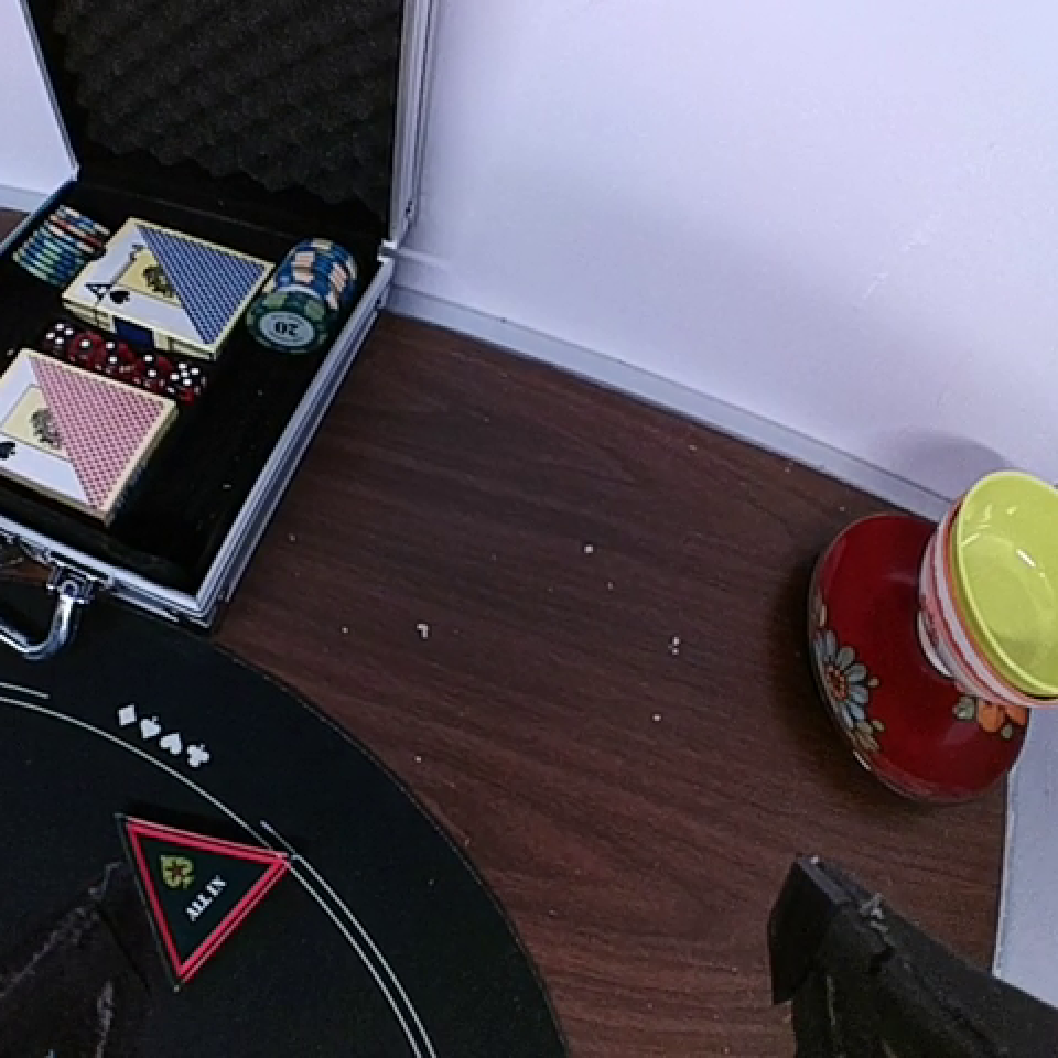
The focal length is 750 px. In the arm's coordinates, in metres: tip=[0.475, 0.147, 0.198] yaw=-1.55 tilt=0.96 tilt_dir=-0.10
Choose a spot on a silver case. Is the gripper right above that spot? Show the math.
Silver case: at (1, 541)
Going straight down, the gripper lands at: (387, 925)
Error right in the picture ≈ -0.164 m
Error up in the picture ≈ 0.132 m
Picture right, in the arm's axes = (cos(yaw), sin(yaw)) = (cos(-1.55), sin(-1.55)) = (0.021, -1.000)
Picture up, in the arm's axes = (-sin(yaw), cos(yaw)) = (1.000, 0.021)
Move = error right · picture right + error up · picture up = -0.164 · (0.021, -1.000) + 0.132 · (1.000, 0.021) = (0.129, 0.167) m
Goal = tip + move = (0.475, 0.147) + (0.129, 0.167) = (0.604, 0.314) m
Distance to move = √(0.129² + 0.167²) = 0.211 m
Lined up (within 0.02 m)? 0.211 ≥ 0.02, so no
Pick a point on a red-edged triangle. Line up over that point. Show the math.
Red-edged triangle: at (203, 882)
Going straight down, the gripper lands at: (387, 925)
Error right in the picture ≈ -0.068 m
Error up in the picture ≈ 0.012 m
Picture right, in the arm's axes = (cos(yaw), sin(yaw)) = (cos(-1.55), sin(-1.55)) = (0.021, -1.000)
Picture up, in the arm's axes = (-sin(yaw), cos(yaw)) = (1.000, 0.021)
Move = error right · picture right + error up · picture up = -0.068 · (0.021, -1.000) + 0.012 · (1.000, 0.021) = (0.011, 0.068) m
Goal = tip + move = (0.475, 0.147) + (0.011, 0.068) = (0.486, 0.215) m
Distance to move = √(0.011² + 0.068²) = 0.069 m
Lined up before moving (within 0.02 m)? 0.069 ≥ 0.02, so no
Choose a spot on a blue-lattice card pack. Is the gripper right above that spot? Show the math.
Blue-lattice card pack: at (164, 287)
Going straight down, the gripper lands at: (387, 925)
Error right in the picture ≈ -0.122 m
Error up in the picture ≈ 0.274 m
Picture right, in the arm's axes = (cos(yaw), sin(yaw)) = (cos(-1.55), sin(-1.55)) = (0.021, -1.000)
Picture up, in the arm's axes = (-sin(yaw), cos(yaw)) = (1.000, 0.021)
Move = error right · picture right + error up · picture up = -0.122 · (0.021, -1.000) + 0.274 · (1.000, 0.021) = (0.271, 0.128) m
Goal = tip + move = (0.475, 0.147) + (0.271, 0.128) = (0.746, 0.275) m
Distance to move = √(0.271² + 0.128²) = 0.300 m
Lined up (within 0.02 m)? 0.300 ≥ 0.02, so no
